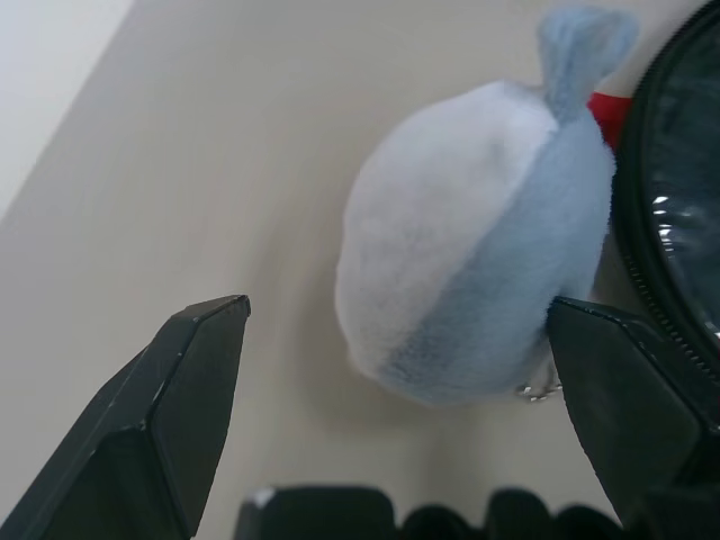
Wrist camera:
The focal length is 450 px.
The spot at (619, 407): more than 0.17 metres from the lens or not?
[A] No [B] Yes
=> A
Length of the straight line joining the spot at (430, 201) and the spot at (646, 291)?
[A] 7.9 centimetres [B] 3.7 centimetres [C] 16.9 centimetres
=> A
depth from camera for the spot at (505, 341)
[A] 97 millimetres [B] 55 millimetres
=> A
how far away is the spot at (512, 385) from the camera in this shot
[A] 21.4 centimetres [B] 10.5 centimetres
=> B
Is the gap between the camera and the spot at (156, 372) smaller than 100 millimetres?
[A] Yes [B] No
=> A
